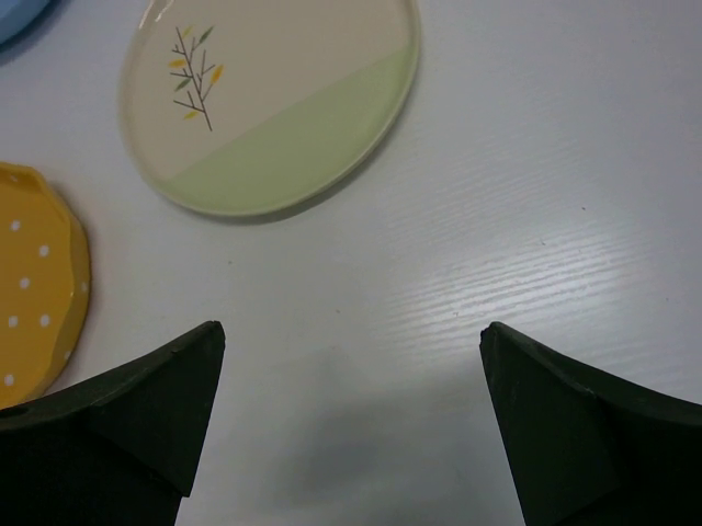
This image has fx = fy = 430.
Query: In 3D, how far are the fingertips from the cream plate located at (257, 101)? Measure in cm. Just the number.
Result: 18.9
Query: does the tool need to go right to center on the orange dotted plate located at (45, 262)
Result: no
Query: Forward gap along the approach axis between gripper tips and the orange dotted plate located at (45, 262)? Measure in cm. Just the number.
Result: 11.5
